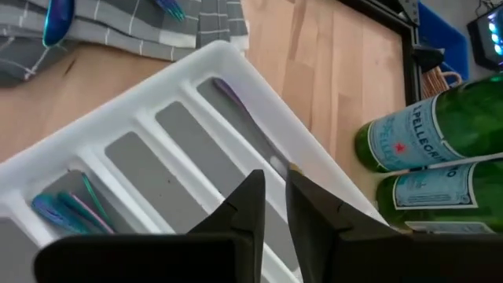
The white divided tray @ (157, 79): lateral and vertical shift needed to align the TCP? A rough figure will do.
Answer:
Left 4 inches, up 1 inch
Do we move right or left to line up with the slim purplish utensil @ (226, 89)?
Answer:
Left
What's the forward offset of the slim purplish utensil @ (226, 89) from the fingertips along the tool axis? A rough figure will do.
Answer:
9 inches
